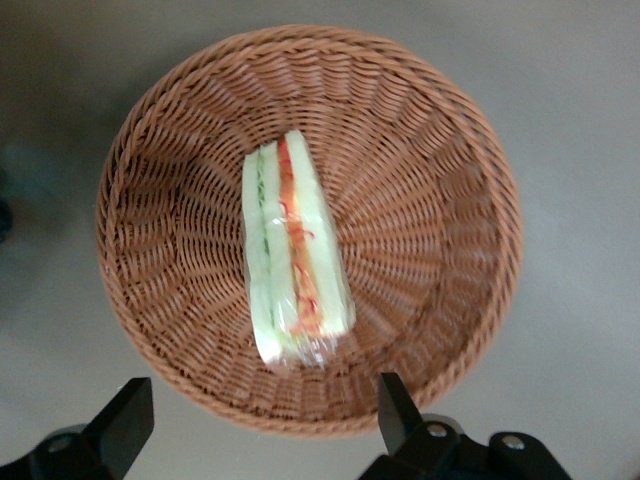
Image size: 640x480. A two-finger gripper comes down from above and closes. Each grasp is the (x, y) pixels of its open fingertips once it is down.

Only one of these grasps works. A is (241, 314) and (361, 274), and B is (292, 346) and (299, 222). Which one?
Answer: A

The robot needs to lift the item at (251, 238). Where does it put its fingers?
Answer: [[232, 307], [360, 262]]

